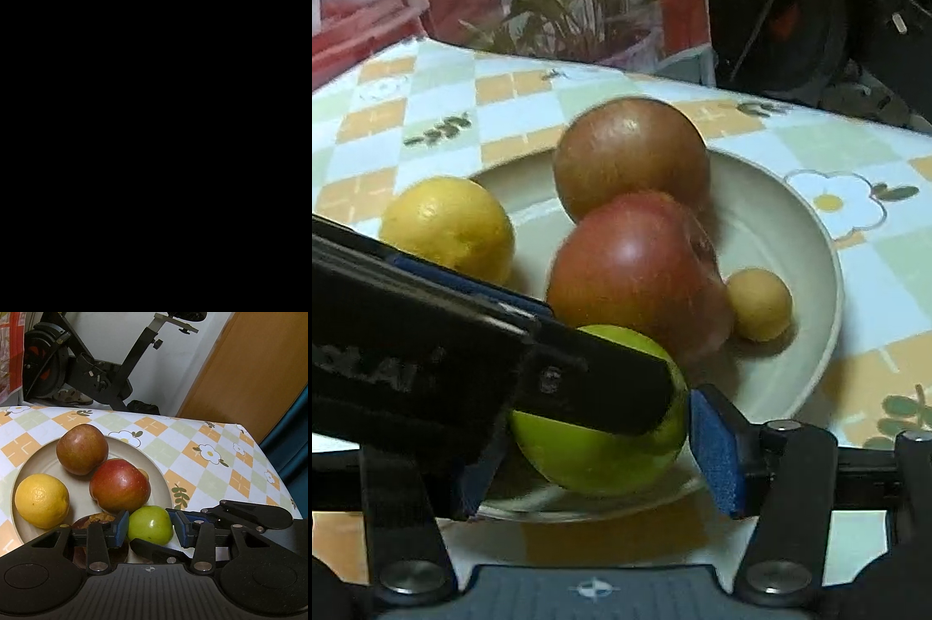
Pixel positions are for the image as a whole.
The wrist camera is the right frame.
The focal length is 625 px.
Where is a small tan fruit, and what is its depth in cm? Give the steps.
Position in the image: (758, 305)
Opposite edges: (755, 267), (768, 345)
Size in pixels = √((768 - 755)² + (345 - 267)²) = 79 px
Real size ≈ 2.8 cm
Depth = focal length · real size / size in pixels = 625 · 2.8 / 79 = 22.2 cm
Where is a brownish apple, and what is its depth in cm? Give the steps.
Position in the image: (629, 159)
Opposite edges: (553, 163), (707, 152)
Size in pixels = √((707 - 553)² + (163 - 152)²) = 154 px
Real size ≈ 6.3 cm
Depth = focal length · real size / size in pixels = 625 · 6.3 / 154 = 25.6 cm
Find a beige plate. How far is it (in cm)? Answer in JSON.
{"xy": [808, 230], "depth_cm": 23.0}
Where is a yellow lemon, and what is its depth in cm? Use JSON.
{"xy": [449, 225], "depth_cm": 22.4}
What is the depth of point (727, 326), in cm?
19.7
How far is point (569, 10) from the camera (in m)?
0.962
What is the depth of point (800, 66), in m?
1.080
